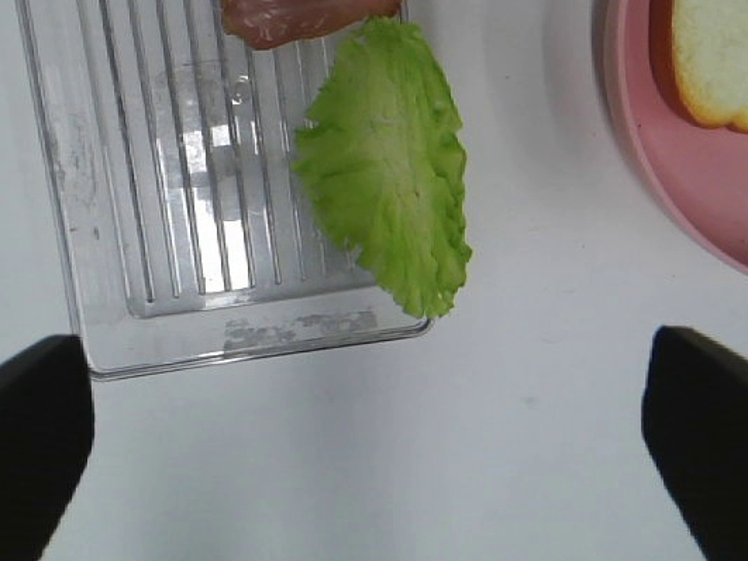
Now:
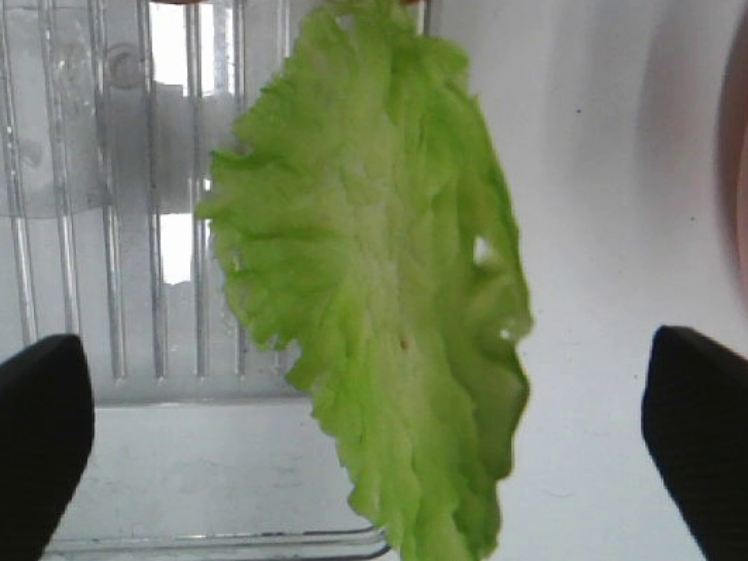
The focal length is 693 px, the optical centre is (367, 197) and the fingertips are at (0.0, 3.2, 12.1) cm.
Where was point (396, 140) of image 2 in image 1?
[396, 90]
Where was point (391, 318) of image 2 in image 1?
[409, 187]
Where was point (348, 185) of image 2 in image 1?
[375, 129]
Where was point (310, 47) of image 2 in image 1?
[344, 59]
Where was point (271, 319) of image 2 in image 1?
[342, 228]
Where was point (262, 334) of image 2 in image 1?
[338, 238]
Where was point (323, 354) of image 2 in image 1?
[376, 243]
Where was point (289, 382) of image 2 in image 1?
[358, 265]
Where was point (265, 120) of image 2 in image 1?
[323, 105]
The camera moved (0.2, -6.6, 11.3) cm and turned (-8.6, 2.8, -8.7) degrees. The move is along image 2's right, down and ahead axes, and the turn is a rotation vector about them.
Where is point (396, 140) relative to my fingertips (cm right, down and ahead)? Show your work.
Same point in image 1: (396, 90)
Lens distortion: small
Without the rotation = (396, 90) rotated by (8.6, -2.8, 8.7) degrees = (387, -16)
Parallax in y = -16 - 140 = -156 px
Pixels from centre = -16 - 197 = -213 px
Depth = (focal length · move down - pixels from centre · move ahead) / parallax = (693 · (-6.6) - (-213) · 11.3) / (-156) = (-4573.8 - (-2406.9)) / (-156) = -2166.9 / (-156) = 13.9 cm
Right of the camera = (x - centre x) · depth / focal length = (396 - 367) · 13.9 / 693 = 0.6 cm
Down from the camera = (y - centre y) · depth / focal length = (140 - 197) · 13.9 / 693 = -1.1 cm
Offset = (right, down, depth) - fingertips = (0.6, -1.1, 13.9) - (0.0, 3.2, 12.1) = (0.6, -4.3, 1.8) cm
Would closing now pinch that exact spot? no
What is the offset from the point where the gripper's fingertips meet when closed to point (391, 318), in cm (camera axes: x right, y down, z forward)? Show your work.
Same point in image 1: (409, 187)
Lens distortion: small
Without the rotation = (409, 187) rotated by (8.6, -2.8, 8.7) degrees = (384, 86)
Parallax in y = 86 - 318 = -232 px
Pixels from centre = 86 - 197 = -111 px
Depth = (focal length · move down - pixels from centre · move ahead) / parallax = (693 · (-6.6) - (-111) · 11.3) / (-232) = (-4573.8 - (-1254.3)) / (-232) = -3319.5 / (-232) = 14.3 cm
Right of the camera = (x - centre x) · depth / focal length = (391 - 367) · 14.3 / 693 = 0.5 cm
Down from the camera = (y - centre y) · depth / focal length = (318 - 197) · 14.3 / 693 = 2.5 cm
Offset = (right, down, depth) - fingertips = (0.5, 2.5, 14.3) - (0.0, 3.2, 12.1) = (0.5, -0.7, 2.2) cm
Would closing now pinch that exact spot? no
